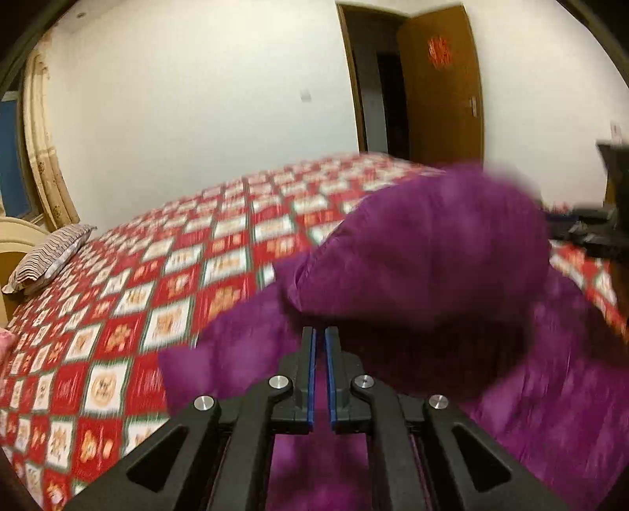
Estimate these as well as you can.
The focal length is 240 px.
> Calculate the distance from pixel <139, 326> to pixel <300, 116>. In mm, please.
~1832 millimeters
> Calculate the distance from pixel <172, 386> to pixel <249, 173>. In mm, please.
~1778 millimeters
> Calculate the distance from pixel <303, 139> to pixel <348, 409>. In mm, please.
~1951 millimeters
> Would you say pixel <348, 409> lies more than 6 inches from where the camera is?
No
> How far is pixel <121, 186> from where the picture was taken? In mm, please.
I'd estimate 1322 millimeters.
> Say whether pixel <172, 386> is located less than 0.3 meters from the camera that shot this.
Yes
